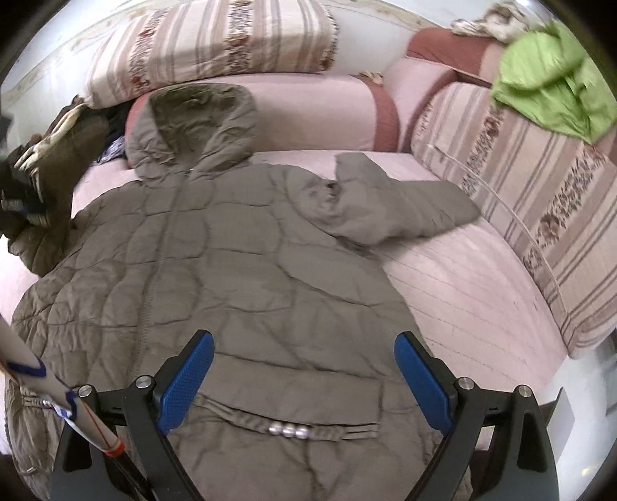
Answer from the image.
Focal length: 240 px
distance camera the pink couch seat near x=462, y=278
0.310 meters.
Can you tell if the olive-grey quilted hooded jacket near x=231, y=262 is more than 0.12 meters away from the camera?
Yes.
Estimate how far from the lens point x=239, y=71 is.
0.470 meters.
